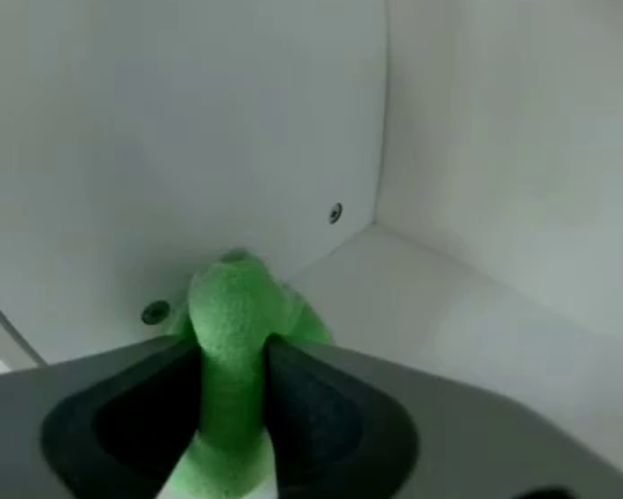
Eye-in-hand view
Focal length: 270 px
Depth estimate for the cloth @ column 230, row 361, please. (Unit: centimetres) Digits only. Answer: 9.4
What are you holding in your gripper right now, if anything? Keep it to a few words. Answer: A soft, fuzzy green item
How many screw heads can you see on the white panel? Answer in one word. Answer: Two
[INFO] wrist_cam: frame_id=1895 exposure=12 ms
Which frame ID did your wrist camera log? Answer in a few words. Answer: Frame 1895
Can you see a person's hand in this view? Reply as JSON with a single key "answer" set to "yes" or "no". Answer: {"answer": "no"}
